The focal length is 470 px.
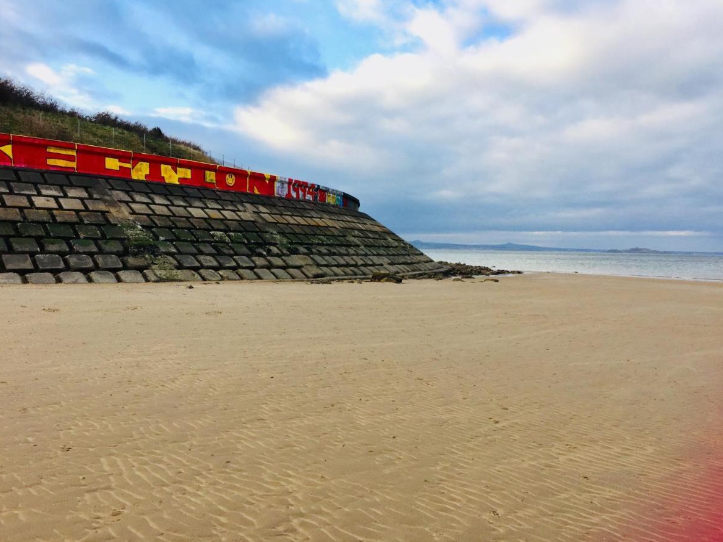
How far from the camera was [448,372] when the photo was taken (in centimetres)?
572

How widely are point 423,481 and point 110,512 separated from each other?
1829 mm

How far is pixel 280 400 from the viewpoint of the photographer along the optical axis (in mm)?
4394

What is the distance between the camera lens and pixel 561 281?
82.2 feet

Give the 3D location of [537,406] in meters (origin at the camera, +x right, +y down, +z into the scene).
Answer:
(1.76, 1.35, 4.73)

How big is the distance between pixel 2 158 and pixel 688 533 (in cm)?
1896

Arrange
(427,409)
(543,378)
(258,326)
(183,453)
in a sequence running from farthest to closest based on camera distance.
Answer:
(258,326), (543,378), (427,409), (183,453)

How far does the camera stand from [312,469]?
3.14m

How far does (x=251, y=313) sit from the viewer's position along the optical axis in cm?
895

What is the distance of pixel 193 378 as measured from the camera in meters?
4.88

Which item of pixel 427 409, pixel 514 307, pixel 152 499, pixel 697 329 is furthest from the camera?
pixel 514 307

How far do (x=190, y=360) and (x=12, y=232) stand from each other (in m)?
10.9

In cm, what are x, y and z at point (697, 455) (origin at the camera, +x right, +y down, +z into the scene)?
(270, 148, 381)

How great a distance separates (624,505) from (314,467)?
6.51 feet

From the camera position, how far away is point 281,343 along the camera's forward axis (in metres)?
6.64

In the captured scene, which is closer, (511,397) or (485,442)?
(485,442)

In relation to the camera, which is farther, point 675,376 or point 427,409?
point 675,376

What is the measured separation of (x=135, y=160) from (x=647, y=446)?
19.0 metres

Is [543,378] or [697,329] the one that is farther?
[697,329]

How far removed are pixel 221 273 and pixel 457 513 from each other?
45.2ft

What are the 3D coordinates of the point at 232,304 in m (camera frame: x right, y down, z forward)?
(-2.72, 0.70, 9.97)

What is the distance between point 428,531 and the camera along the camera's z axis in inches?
101

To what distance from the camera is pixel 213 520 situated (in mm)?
2517
